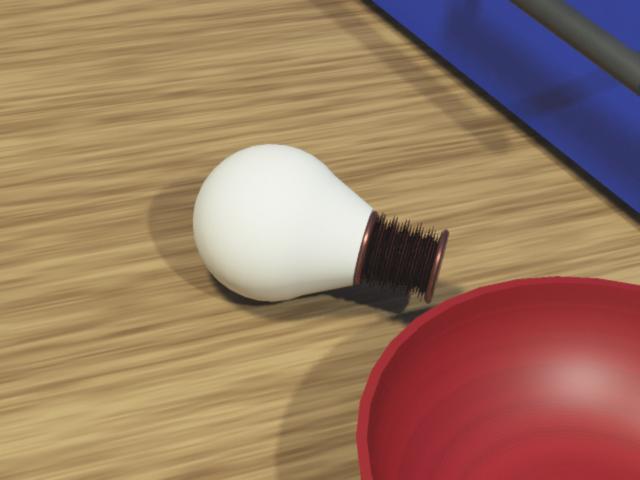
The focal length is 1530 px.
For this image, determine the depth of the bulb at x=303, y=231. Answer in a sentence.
From the viewpoint of this photo, the bulb at x=303, y=231 is 47.9 cm away.

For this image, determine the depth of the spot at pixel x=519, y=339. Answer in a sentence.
From the viewpoint of this photo, the spot at pixel x=519, y=339 is 47.7 cm away.

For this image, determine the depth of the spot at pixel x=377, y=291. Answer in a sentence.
From the viewpoint of this photo, the spot at pixel x=377, y=291 is 52.2 cm away.

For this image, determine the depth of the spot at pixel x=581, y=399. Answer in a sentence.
From the viewpoint of this photo, the spot at pixel x=581, y=399 is 48.0 cm away.

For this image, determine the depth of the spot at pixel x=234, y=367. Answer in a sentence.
From the viewpoint of this photo, the spot at pixel x=234, y=367 is 48.6 cm away.

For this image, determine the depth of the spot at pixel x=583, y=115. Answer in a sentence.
From the viewpoint of this photo, the spot at pixel x=583, y=115 is 56.9 cm away.

